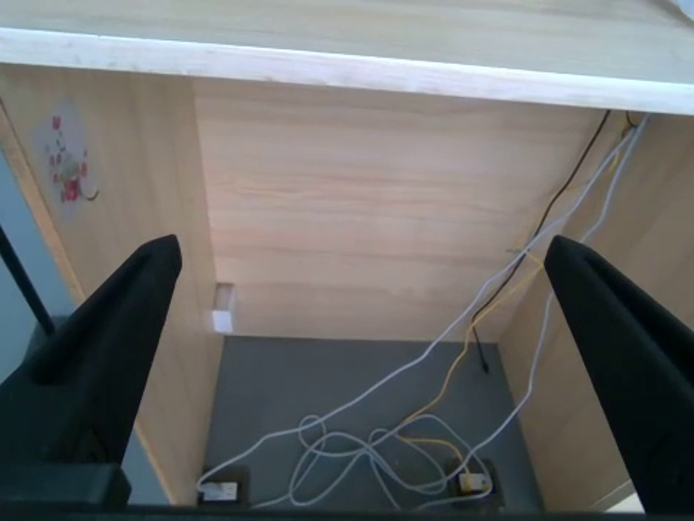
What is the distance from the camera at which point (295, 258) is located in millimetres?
996

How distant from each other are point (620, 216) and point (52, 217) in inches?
32.48

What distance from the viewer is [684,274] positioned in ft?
2.253

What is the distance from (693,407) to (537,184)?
88.9cm

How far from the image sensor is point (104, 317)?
0.096 metres

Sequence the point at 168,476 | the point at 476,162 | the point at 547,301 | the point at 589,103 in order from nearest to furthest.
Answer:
the point at 589,103 → the point at 168,476 → the point at 476,162 → the point at 547,301

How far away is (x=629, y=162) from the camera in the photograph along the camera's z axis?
0.793 meters

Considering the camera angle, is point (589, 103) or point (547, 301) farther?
point (547, 301)

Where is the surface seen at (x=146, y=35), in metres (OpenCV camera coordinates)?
(-0.104, -0.117, 0.244)

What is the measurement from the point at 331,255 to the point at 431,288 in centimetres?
25.7

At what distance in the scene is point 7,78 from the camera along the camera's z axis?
28.7cm

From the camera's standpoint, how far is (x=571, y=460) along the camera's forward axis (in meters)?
0.928

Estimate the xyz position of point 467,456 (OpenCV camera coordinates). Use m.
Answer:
(0.265, 0.435, 1.047)

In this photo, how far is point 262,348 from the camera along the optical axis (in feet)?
3.761

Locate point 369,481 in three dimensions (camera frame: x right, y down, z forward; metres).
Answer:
(0.046, 0.471, 1.000)

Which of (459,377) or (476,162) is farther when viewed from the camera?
(459,377)

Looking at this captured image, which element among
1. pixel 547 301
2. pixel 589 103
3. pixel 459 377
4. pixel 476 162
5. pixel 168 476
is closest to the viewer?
pixel 589 103

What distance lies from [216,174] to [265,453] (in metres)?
0.593

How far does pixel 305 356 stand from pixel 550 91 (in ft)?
3.141

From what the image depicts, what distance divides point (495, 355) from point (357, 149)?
0.689 m

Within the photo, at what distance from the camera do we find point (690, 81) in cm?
28.5

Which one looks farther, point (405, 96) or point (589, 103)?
point (405, 96)

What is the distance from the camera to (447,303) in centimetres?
113.8
